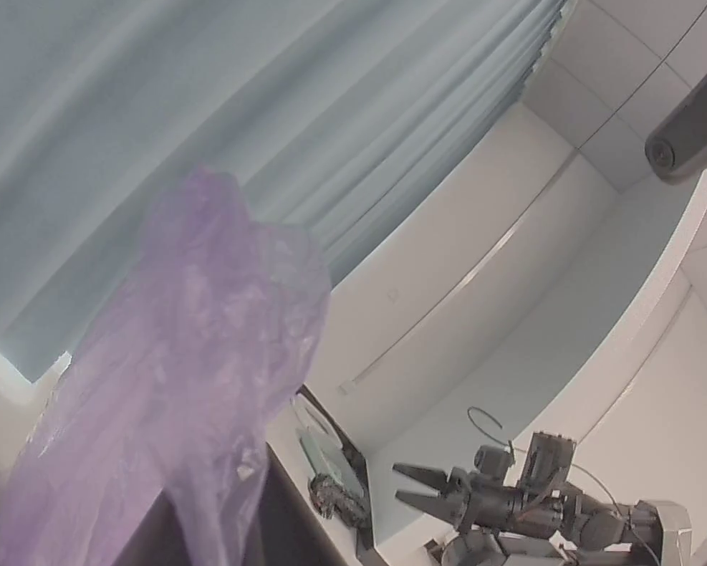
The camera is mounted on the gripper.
Prompt: What distance is the point at [410, 328] from the camera at?
Response: That's 2.60 m.

Prompt: From this vantage point, how far off is the point at [329, 360]?
Response: Looks like 2.53 m.

Prompt: What distance separates the point at [469, 389] from the camera?
Response: Its depth is about 2.41 m.

Prompt: I'm trying to tell which is farther from the camera, the point at [362, 327] or the point at [51, 190].
Response: I'd go with the point at [362, 327].

Prompt: Along the viewing direction, how far away is the point at [316, 448]?
Response: I'd say 1.80 m.

Prompt: What distance is there between the point at [516, 212] and the point at [362, 327]?
Response: Estimated: 1.35 m.

Prompt: Estimate how far the point at [329, 360] lies from the point at [410, 328] in the physical scene.
Response: Roughly 0.58 m in a straight line.

Prompt: Where along the depth axis is the point at [516, 212], counting from the camera?
Response: Roughly 2.67 m from the viewpoint.

